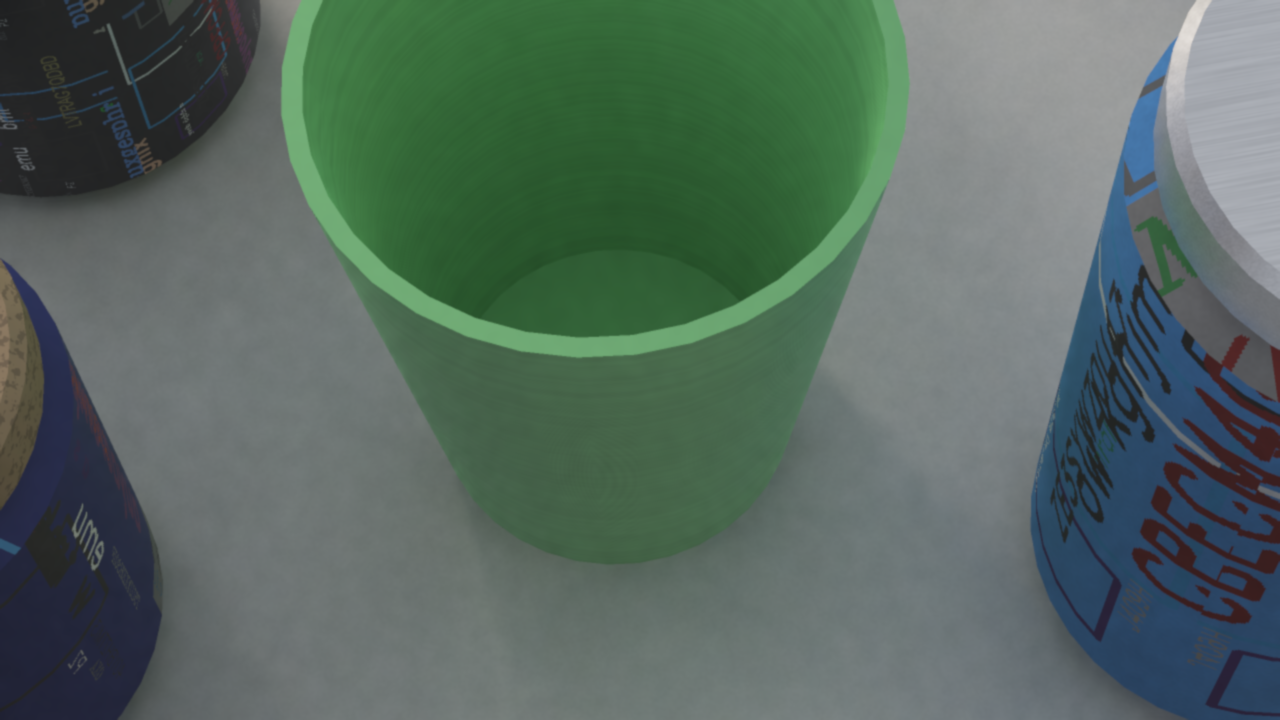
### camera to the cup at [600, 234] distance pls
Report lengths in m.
0.495

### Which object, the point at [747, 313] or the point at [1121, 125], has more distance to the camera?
point at [1121, 125]

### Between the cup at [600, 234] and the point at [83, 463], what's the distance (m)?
0.121

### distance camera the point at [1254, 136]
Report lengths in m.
0.347

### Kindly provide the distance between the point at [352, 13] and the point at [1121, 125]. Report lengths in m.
0.169

